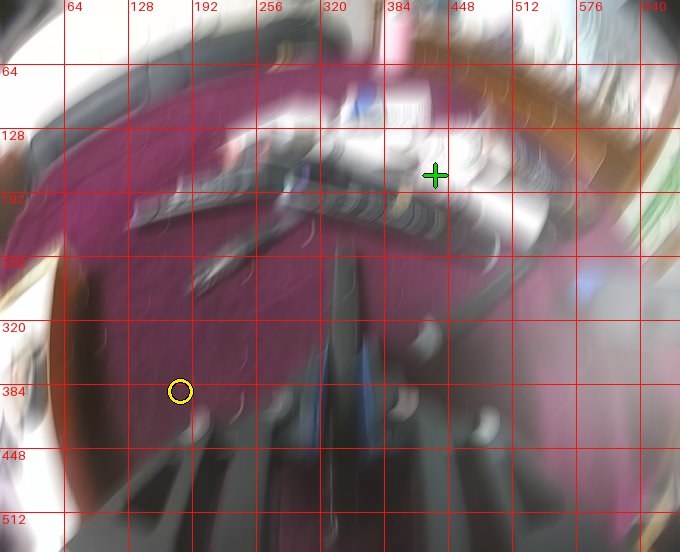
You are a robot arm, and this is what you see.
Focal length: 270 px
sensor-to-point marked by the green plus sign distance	7 in.
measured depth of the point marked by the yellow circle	4 in.
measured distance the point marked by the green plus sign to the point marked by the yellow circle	8 in.
